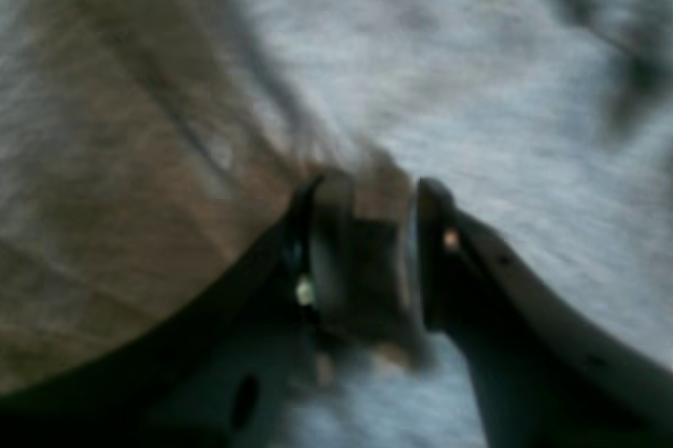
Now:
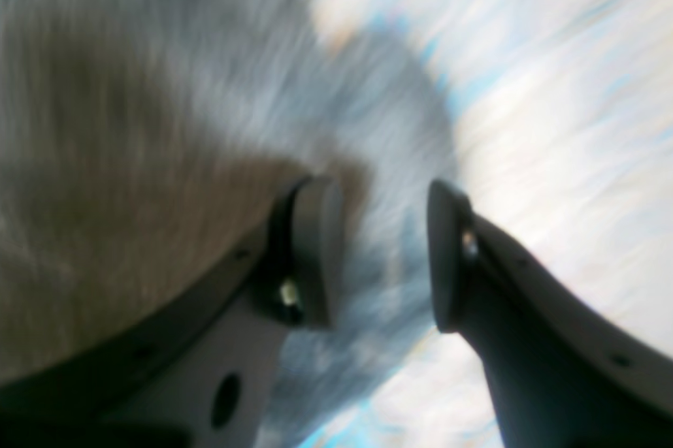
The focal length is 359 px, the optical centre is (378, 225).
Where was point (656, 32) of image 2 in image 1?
out of view
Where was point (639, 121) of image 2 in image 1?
out of view
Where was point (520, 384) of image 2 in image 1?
on the gripper
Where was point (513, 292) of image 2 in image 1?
on the gripper
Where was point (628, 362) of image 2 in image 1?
on the gripper
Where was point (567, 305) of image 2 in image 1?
on the gripper
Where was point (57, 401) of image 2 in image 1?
on the gripper
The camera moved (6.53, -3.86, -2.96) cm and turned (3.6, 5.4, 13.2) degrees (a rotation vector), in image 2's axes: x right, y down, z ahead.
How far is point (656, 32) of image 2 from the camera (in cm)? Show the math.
Same point in image 1: out of view, so can't triangulate
Depth by eye: about 27.1 cm
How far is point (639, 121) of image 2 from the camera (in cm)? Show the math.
Same point in image 1: out of view, so can't triangulate
Depth by eye: about 26.8 cm
